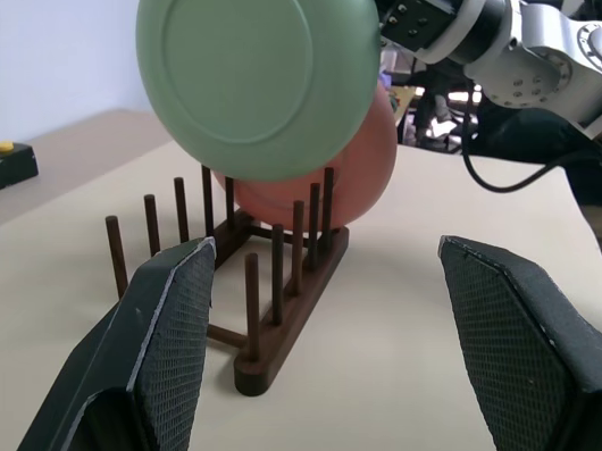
Looking at this photo, what's the depth of the spot at (598, 348)? Answer in a sentence. -> The spot at (598, 348) has a depth from the camera of 0.064 metres.
Tell me if the spot at (337, 189) is nearer to the camera than 0.18 metres. (yes/no) -> No.
Which is farther from the spot the photo was taken from, the spot at (173, 416) or the spot at (560, 46)? Answer in a sentence. -> Comparing the spot at (560, 46) and the spot at (173, 416), the more distant object is the spot at (560, 46).
Tell me the distance between the spot at (598, 348) and the spot at (337, 189). Answer in a sentence. -> The 3D distance between the spot at (598, 348) and the spot at (337, 189) comes to 0.328 metres.
Depth of the spot at (123, 309) from the viewer? Answer in a sentence. -> The spot at (123, 309) is at a depth of 0.070 metres.
How far away from the viewer does the spot at (312, 117) sit? Answer in a sentence. -> Seen from the camera, the spot at (312, 117) lies at a depth of 0.280 metres.
In this picture, how far from the camera is the spot at (182, 431)? Answer in a sentence. -> Judging by eye, the spot at (182, 431) is 0.075 metres from the camera.
